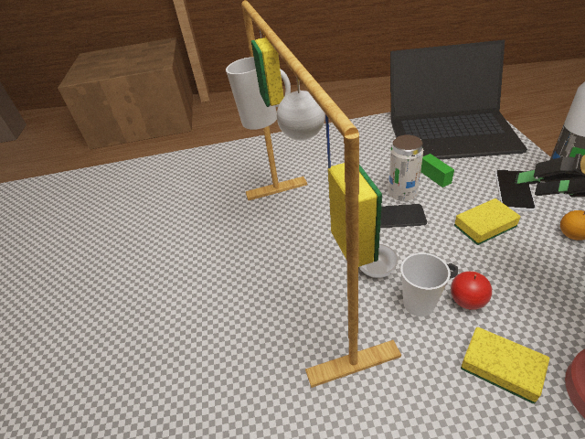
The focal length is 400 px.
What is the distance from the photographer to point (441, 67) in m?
1.167

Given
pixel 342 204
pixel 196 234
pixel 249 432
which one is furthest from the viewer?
pixel 196 234

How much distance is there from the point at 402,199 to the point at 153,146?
2.022m

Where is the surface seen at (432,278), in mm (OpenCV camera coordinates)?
(256, 107, 731)

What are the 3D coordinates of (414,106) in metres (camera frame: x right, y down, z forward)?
(0.367, -0.340, 1.208)

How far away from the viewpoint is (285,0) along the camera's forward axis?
2626 millimetres

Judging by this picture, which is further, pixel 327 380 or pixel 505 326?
pixel 505 326

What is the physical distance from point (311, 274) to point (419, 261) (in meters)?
0.221

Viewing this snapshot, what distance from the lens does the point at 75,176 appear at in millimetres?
1205

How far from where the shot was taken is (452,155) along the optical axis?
106.1 centimetres

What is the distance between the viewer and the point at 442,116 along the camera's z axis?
3.961 ft

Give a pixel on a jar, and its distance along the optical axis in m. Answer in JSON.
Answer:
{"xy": [405, 167], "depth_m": 0.893}

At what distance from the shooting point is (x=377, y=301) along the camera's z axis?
0.765 metres

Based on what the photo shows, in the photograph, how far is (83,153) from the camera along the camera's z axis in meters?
2.598

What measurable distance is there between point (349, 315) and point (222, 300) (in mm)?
324

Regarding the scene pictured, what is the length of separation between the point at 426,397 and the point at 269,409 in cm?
24.7

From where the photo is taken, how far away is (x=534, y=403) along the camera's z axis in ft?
1.970

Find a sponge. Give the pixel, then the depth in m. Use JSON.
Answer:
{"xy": [268, 71], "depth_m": 0.612}

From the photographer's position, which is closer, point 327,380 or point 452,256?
point 327,380

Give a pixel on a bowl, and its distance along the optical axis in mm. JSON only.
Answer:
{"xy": [383, 263], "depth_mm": 825}
